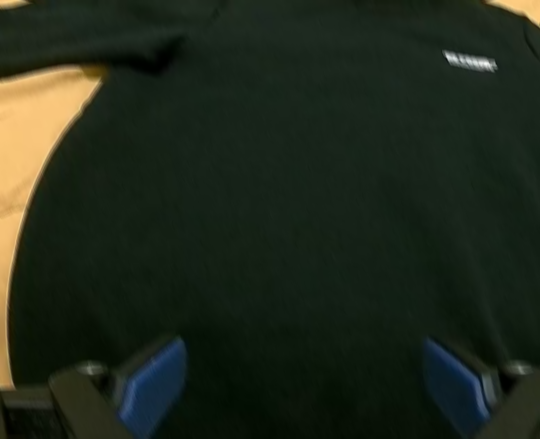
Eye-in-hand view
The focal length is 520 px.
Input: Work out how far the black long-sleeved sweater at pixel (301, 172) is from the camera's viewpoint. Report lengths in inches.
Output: 15.8 inches
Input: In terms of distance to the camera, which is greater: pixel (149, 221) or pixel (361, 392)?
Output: Pixel (149, 221)
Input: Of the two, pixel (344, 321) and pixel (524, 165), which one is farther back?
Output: Pixel (524, 165)
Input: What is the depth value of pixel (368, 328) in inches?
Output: 12.7 inches
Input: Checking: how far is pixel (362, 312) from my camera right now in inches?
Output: 12.9 inches
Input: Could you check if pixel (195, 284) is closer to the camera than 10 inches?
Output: Nope
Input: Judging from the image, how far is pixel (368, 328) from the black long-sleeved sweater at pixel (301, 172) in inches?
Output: 5.5 inches
